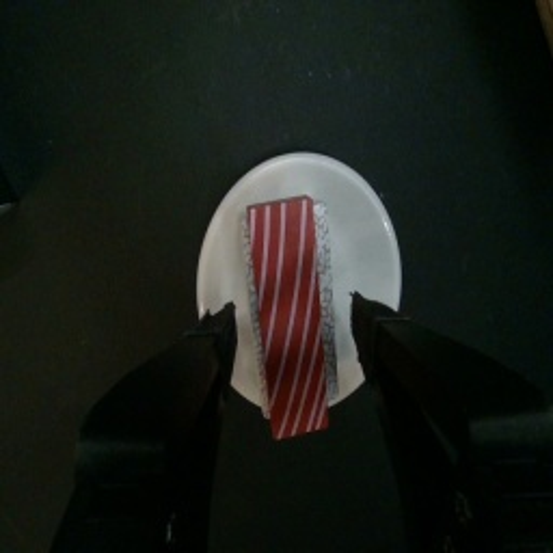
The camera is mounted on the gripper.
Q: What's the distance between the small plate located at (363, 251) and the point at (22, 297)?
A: The Euclidean distance from the small plate located at (363, 251) to the point at (22, 297) measures 219 mm.
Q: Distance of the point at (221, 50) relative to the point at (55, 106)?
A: Measured in 3D, the distance from the point at (55, 106) to the point at (221, 50) is 101 mm.
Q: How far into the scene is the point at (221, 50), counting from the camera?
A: Relative to the camera, the point at (221, 50) sits at a depth of 198 mm.
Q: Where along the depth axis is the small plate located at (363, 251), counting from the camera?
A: The camera is separated from the small plate located at (363, 251) by 216 mm.
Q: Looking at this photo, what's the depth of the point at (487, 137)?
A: Along the camera's viewing axis, the point at (487, 137) is 213 mm out.
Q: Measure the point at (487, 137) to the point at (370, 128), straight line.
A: The estimated distance from the point at (370, 128) to the point at (487, 137) is 76 mm.
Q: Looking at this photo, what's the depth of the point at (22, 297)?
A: The point at (22, 297) has a depth from the camera of 215 mm.
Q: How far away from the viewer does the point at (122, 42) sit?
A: The point at (122, 42) is at a depth of 195 mm.
